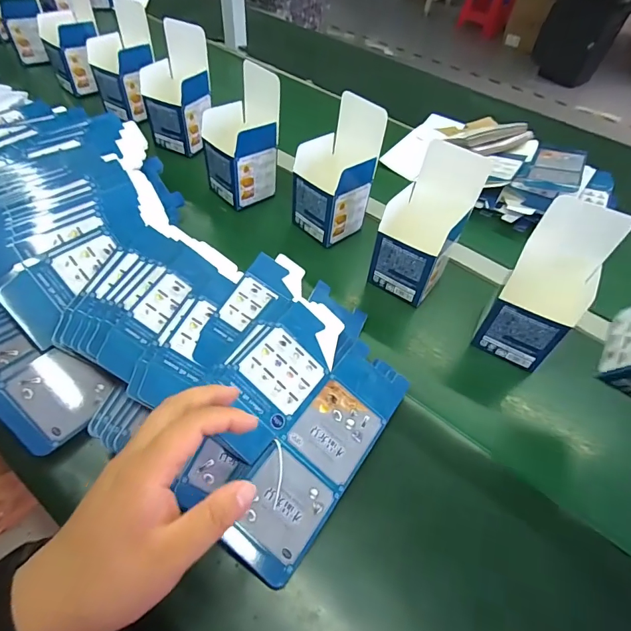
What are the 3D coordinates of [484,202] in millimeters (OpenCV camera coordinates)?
(285, -190, 677)

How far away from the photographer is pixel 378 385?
442 mm

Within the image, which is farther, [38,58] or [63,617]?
[38,58]

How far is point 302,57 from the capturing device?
1.251 m

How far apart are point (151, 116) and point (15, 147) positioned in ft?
0.795

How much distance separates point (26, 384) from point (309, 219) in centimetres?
40.9

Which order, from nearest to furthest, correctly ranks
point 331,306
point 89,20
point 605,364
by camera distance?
point 605,364 → point 331,306 → point 89,20

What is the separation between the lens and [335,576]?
1.154 ft

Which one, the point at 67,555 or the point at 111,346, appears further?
the point at 111,346

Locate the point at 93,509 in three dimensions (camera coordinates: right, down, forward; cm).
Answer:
(-12.7, 11.1, 22.9)

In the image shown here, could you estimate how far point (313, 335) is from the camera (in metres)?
0.439

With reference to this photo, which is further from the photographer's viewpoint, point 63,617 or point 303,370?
point 303,370

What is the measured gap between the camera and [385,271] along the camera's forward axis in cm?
54.7

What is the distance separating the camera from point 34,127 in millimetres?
567

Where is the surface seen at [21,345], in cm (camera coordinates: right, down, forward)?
(-30.3, 3.1, 41.4)

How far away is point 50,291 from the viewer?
408mm

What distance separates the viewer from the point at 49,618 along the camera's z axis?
0.203 meters

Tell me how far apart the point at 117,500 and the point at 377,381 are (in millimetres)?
283

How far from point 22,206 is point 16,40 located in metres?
0.791

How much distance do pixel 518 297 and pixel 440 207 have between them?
6.01 inches

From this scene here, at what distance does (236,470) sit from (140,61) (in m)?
0.776

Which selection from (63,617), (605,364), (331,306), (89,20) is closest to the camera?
(63,617)

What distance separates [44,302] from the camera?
1.328ft
